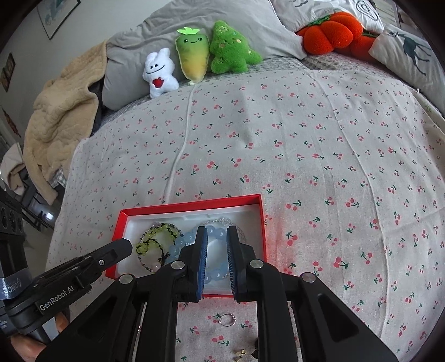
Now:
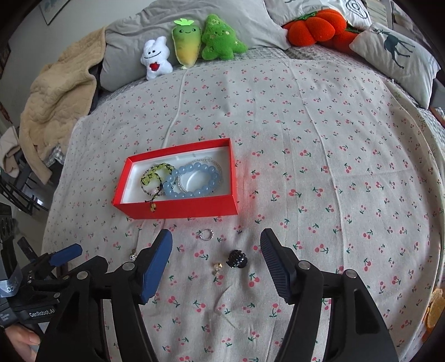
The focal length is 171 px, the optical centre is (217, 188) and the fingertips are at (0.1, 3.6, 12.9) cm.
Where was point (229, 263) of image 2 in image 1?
[255, 355]
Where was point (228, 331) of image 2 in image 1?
out of view
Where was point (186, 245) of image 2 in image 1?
[201, 328]
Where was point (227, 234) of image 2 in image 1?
[253, 320]
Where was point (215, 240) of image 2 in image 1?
[237, 326]
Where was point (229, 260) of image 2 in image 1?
[254, 352]
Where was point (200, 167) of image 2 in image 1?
[214, 234]
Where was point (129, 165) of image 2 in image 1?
[124, 219]
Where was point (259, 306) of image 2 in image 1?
out of view
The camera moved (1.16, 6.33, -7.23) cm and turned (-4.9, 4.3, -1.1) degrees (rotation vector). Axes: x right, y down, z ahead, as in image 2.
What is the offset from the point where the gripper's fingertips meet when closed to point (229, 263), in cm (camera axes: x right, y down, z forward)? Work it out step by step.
In image 1: (255, 355)
Lens distortion: too large to triangulate
Depth ≈ 18.9 cm
Right of the camera ≈ 1.4 cm
Down from the camera ≈ 8.8 cm
From the fingertips = (right, down, depth) − fingertips = (1.4, 8.8, 18.9) − (0.1, 3.6, 12.9) = (1.3, 5.2, 6.0) cm
If I closed now, would that point be between the fingertips? no
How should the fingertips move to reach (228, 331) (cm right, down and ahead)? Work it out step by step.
In image 1: out of view, so can't triangulate
Depth ≈ 14.5 cm
Right of the camera ≈ 1.2 cm
Down from the camera ≈ 16.4 cm
From the fingertips = (right, down, depth) − fingertips = (1.2, 16.4, 14.5) − (0.1, 3.6, 12.9) = (1.1, 12.8, 1.6) cm
If I closed now, would that point be between the fingertips? no
